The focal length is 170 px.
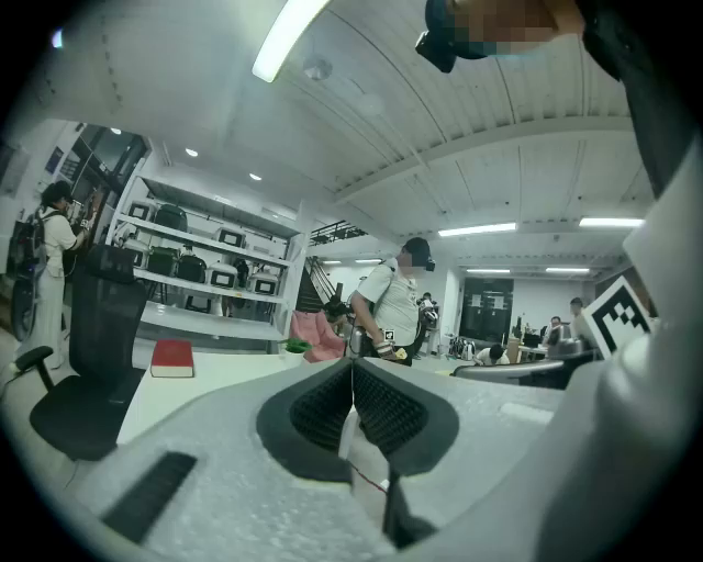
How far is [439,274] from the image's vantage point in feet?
15.052

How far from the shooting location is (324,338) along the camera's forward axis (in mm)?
2349

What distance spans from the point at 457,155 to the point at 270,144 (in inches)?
91.06

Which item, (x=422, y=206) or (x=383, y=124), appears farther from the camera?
(x=422, y=206)

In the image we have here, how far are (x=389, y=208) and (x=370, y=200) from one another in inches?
15.52

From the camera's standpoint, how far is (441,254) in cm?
465.7

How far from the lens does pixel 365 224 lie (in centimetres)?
342.5

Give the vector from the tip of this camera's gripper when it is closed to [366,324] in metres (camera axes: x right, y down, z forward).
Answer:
(0.088, 0.260, 0.962)

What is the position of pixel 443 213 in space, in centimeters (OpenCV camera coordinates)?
(166.5, -116.5, 269.7)

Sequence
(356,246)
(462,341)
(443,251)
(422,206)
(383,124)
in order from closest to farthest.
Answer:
1. (383,124)
2. (422,206)
3. (462,341)
4. (443,251)
5. (356,246)

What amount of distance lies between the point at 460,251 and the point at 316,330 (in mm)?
4494

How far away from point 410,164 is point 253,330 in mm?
2693

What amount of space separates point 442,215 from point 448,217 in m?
0.150

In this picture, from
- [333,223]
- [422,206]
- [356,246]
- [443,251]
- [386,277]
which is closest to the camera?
[386,277]

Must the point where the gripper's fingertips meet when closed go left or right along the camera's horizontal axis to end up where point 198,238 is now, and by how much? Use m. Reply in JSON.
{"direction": "left", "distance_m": 1.420}

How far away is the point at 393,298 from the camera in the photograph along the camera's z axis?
1195mm

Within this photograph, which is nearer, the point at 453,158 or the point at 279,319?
the point at 453,158

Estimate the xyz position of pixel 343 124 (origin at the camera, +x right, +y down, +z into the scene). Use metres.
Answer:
(-0.092, -1.666, 1.428)

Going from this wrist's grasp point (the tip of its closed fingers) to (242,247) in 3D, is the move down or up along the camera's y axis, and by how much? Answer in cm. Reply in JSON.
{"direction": "up", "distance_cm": 37.8}

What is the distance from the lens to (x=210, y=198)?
1.221m

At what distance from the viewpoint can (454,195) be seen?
2164mm

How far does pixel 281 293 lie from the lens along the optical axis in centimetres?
221.8

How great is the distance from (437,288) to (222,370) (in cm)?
505.5

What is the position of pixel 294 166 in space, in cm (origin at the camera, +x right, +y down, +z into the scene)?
(-87.7, -171.7, 221.3)

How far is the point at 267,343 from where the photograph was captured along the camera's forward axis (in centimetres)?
221.8

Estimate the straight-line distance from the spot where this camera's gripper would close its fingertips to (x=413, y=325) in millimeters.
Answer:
1268

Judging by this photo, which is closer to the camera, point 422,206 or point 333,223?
point 422,206
